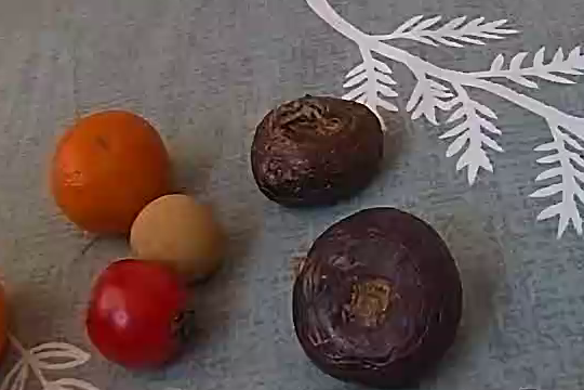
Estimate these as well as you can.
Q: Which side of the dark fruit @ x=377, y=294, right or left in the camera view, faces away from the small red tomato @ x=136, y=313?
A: right
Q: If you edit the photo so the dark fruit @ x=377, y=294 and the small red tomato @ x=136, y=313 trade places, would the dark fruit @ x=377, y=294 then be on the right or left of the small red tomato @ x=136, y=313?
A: left
